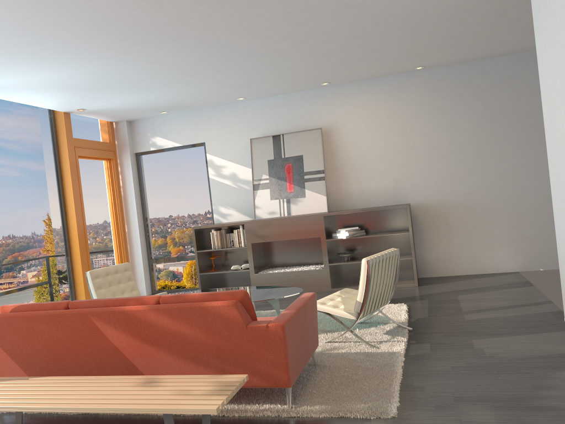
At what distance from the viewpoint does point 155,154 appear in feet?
28.8

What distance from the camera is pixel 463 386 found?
337 cm

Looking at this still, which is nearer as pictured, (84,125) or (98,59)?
(98,59)

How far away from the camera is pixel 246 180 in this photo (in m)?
8.25

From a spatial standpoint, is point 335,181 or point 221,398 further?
point 335,181

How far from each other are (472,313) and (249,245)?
351cm

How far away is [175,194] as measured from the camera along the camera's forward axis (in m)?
8.71

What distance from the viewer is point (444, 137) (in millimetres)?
7360

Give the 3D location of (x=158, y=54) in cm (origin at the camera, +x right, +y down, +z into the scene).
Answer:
(-135, -166, 531)

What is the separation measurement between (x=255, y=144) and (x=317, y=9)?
3.66 metres

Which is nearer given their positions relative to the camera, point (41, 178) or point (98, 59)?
point (98, 59)

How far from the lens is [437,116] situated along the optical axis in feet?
24.2

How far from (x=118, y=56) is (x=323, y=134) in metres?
3.61

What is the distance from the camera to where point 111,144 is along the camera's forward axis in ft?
28.2

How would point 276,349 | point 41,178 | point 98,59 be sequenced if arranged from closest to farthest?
point 276,349, point 98,59, point 41,178

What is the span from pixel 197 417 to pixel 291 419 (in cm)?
67

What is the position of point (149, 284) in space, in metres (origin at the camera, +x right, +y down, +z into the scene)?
(-2.41, 1.38, 8.86)

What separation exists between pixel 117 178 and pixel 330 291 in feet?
14.0

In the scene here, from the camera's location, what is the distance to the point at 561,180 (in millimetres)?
3549

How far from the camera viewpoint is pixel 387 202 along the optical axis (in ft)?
25.0

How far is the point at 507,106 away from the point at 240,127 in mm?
4136

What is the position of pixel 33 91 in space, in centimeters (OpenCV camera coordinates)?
(-317, -147, 622)

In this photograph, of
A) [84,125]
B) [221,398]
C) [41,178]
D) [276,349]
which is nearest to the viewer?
[221,398]
